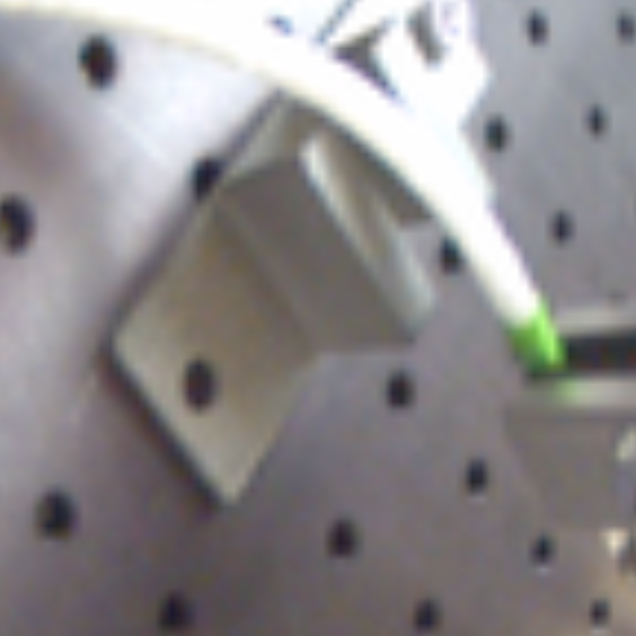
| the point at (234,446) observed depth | 15.5cm |
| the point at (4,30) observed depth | 13.8cm |
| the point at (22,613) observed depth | 13.7cm |
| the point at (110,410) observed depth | 14.7cm |
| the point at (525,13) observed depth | 20.3cm |
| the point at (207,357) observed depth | 15.3cm |
